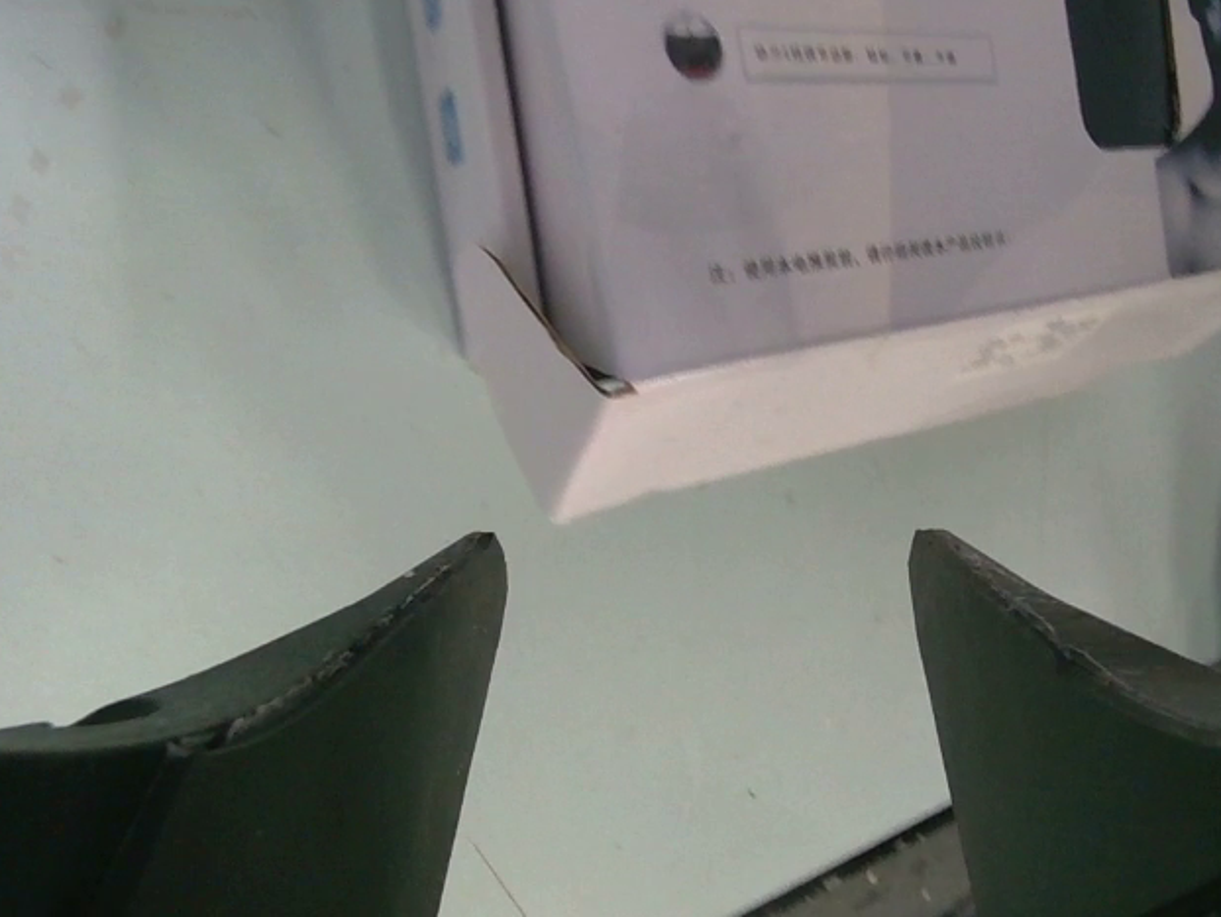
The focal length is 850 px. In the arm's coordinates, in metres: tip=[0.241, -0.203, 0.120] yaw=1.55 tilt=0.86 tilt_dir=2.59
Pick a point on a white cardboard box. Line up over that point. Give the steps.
White cardboard box: pixel (619, 440)
Going straight down, the gripper lands at: (586, 496)
Gap right in the picture ≈ 0.002 m
Gap up in the picture ≈ 0.016 m
Picture right, in the arm's axes = (cos(yaw), sin(yaw)) = (cos(1.55), sin(1.55)) = (0.021, 1.000)
Picture up, in the arm's axes = (-sin(yaw), cos(yaw)) = (-1.000, 0.021)
Move = gap right × picture right + gap up × picture up = 0.002 × (0.021, 1.000) + 0.016 × (-1.000, 0.021) = (-0.016, 0.002) m
New position = tip + move = (0.241, -0.203) + (-0.016, 0.002) = (0.225, -0.201) m
Distance to move = √((-0.016)² + 0.002²) = 0.016 m
Already lined up (within 0.02 m)? 0.016 < 0.02, so yes
